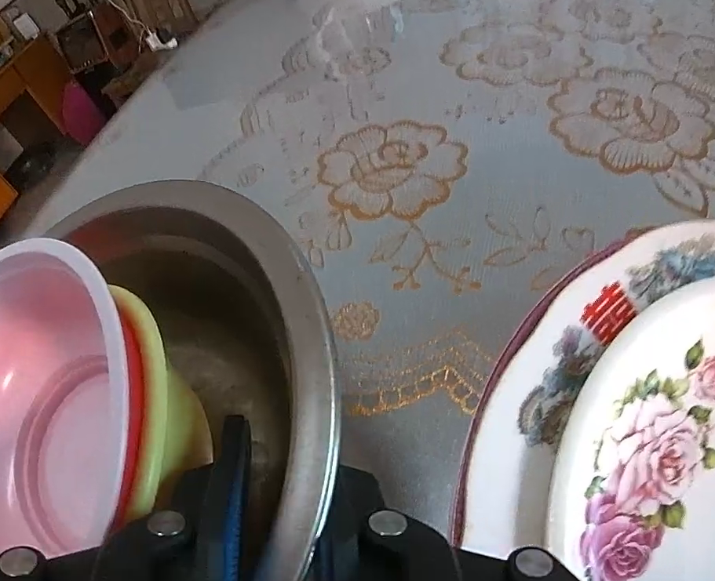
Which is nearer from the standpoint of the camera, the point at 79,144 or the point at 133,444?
the point at 133,444

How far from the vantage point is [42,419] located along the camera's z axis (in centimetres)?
13.6

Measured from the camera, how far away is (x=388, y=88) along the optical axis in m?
0.325

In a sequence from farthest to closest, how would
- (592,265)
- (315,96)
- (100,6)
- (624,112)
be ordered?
(100,6), (315,96), (624,112), (592,265)

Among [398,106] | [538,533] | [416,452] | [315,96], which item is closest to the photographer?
[538,533]

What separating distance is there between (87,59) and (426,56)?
2584mm

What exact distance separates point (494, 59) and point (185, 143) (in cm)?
25.3

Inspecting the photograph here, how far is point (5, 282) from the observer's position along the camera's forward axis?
12.3 cm

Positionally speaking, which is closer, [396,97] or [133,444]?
[133,444]

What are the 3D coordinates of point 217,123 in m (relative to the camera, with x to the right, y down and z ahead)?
(-0.113, -0.140, 0.371)

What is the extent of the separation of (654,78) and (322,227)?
251mm

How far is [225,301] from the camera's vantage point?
0.134m

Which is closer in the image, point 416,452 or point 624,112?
point 416,452

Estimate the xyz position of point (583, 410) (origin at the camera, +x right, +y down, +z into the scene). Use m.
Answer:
(0.065, 0.033, 0.124)

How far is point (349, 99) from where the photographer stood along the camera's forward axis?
331mm

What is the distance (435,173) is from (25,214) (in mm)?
2719

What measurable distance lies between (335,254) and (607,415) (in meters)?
0.154

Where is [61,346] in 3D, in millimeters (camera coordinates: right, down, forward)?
(-98, 19, 139)

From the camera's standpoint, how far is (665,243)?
0.147 metres

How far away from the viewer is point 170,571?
0.212 ft

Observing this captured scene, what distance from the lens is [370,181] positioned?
0.269 metres

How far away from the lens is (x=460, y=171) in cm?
25.4

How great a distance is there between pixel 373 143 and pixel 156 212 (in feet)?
0.602
